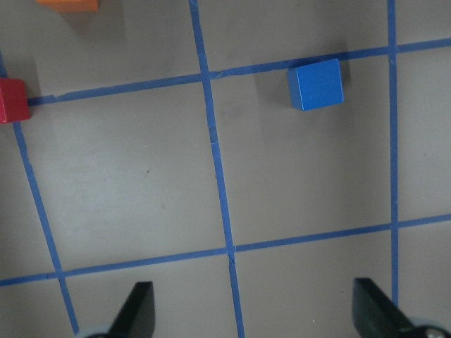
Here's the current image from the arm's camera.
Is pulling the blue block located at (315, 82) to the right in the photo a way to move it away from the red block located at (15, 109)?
yes
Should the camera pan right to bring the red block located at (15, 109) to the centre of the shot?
no
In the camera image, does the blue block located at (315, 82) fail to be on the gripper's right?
no
